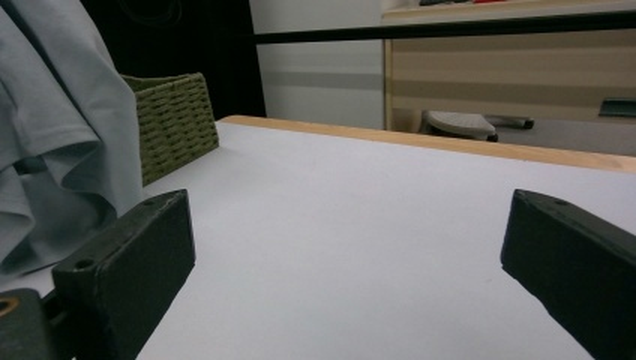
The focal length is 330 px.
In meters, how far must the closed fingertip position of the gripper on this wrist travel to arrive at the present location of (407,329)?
0.146

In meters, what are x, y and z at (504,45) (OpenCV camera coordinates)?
(0.703, -0.503, 1.215)

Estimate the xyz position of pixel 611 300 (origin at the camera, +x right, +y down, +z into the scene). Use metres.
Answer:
(0.059, 0.024, 0.065)

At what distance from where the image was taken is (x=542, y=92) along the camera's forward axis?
48.39 inches

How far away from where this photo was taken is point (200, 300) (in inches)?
9.97

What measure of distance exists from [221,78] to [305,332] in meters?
1.516

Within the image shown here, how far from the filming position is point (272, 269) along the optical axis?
276 millimetres

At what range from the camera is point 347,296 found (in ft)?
0.796

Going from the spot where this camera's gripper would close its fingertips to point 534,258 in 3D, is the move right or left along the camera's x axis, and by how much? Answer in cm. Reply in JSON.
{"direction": "right", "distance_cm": 4.8}

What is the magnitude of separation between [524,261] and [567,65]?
1418 millimetres

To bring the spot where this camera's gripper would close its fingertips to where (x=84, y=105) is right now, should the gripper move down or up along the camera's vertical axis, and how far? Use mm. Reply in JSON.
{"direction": "up", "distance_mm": 72}

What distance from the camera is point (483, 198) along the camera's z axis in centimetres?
33.4

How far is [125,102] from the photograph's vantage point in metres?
0.294

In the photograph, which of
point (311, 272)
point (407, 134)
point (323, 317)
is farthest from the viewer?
point (407, 134)

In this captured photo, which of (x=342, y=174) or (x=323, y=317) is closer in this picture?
(x=323, y=317)

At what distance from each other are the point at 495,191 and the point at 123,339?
36.0 centimetres

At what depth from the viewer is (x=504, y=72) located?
49.57 inches

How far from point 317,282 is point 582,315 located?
20.2cm

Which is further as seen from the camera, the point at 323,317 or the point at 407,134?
the point at 407,134

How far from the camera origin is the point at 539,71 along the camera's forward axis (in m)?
1.201

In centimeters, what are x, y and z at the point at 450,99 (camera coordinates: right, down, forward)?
(57.8, -34.7, 141.0)

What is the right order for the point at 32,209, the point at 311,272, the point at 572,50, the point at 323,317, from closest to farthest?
1. the point at 323,317
2. the point at 311,272
3. the point at 32,209
4. the point at 572,50

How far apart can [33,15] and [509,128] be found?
84.97 inches

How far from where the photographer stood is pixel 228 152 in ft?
1.698

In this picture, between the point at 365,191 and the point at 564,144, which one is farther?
the point at 564,144

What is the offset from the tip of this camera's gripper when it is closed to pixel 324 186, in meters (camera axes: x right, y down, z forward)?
(0.000, 0.002, 0.276)

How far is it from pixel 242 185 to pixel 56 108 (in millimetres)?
200
